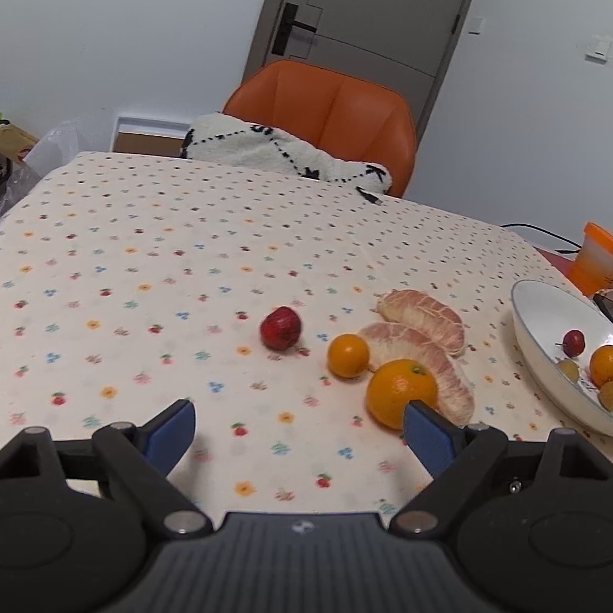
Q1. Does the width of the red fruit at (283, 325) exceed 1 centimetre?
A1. Yes.

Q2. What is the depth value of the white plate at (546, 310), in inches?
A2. 13.9 inches.

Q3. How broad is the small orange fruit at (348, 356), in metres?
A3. 0.024 metres.

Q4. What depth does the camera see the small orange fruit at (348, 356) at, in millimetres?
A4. 221 millimetres.

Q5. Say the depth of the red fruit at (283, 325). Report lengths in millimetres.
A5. 225 millimetres.

